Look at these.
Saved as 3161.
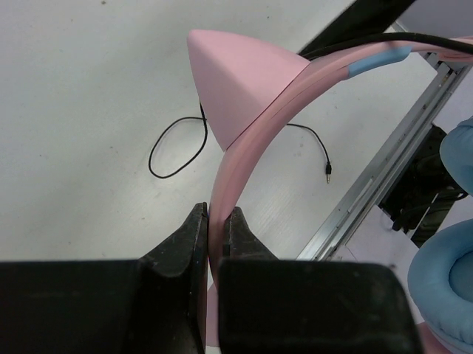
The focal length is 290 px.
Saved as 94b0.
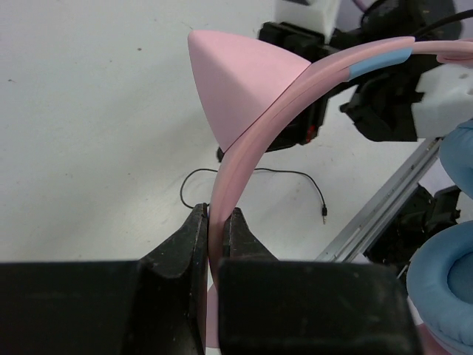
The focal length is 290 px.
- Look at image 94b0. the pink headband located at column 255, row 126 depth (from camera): 4.3 inches
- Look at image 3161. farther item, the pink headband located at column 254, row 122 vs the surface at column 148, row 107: the surface at column 148, row 107
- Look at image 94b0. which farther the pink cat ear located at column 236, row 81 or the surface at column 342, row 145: the surface at column 342, row 145
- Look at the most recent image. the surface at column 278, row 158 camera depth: 20.7 inches
